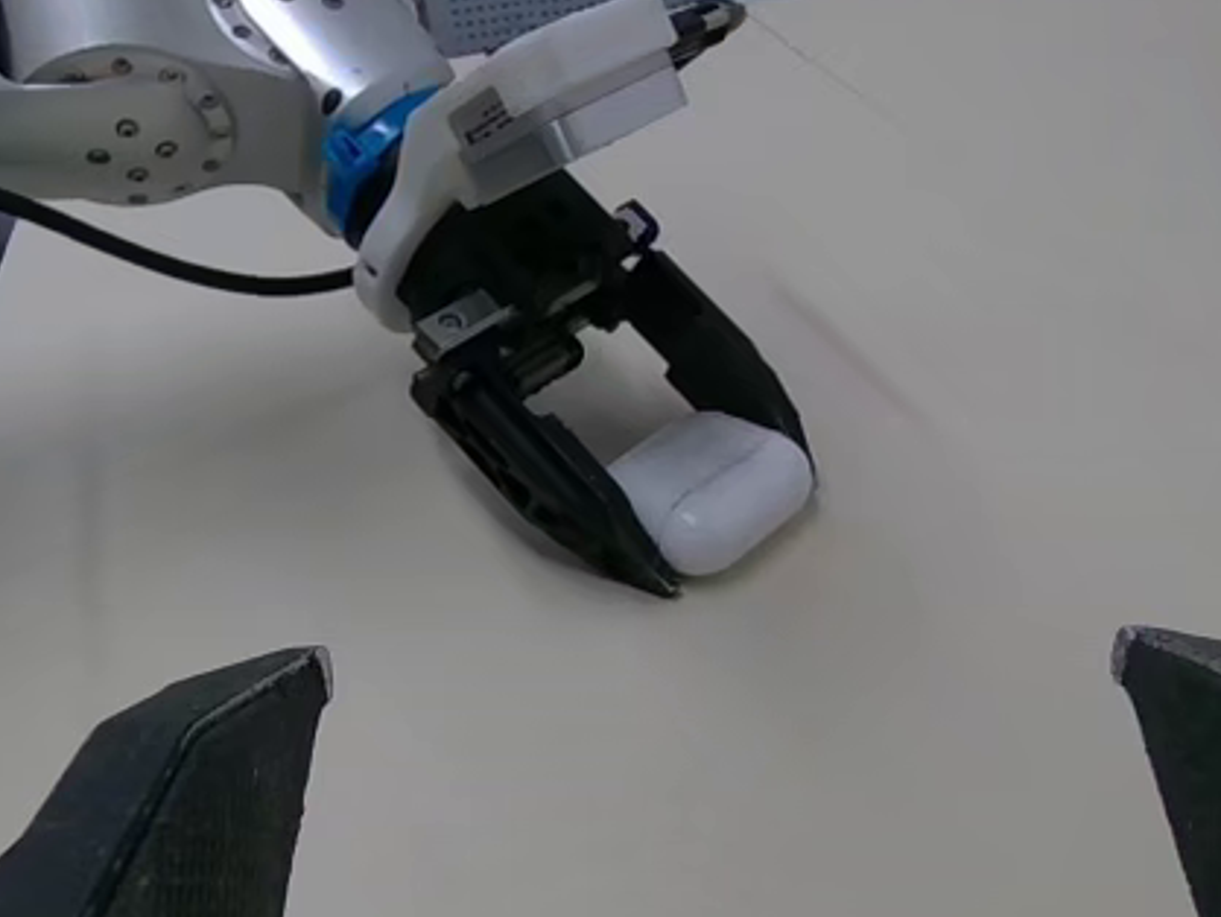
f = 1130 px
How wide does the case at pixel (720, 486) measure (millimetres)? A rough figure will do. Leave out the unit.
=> 49
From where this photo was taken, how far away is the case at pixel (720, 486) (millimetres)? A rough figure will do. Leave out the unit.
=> 308
